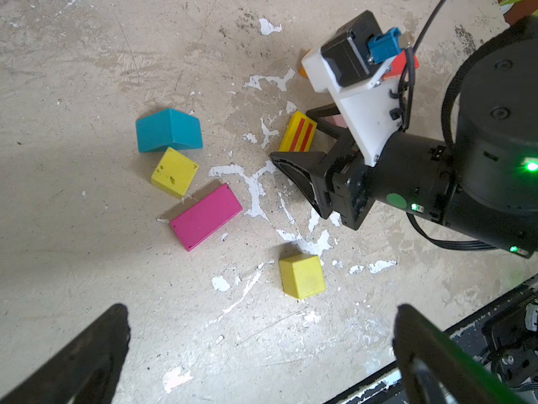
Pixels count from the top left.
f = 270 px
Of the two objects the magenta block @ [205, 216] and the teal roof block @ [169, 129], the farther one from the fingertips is the teal roof block.
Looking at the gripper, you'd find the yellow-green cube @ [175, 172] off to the left in this shot.
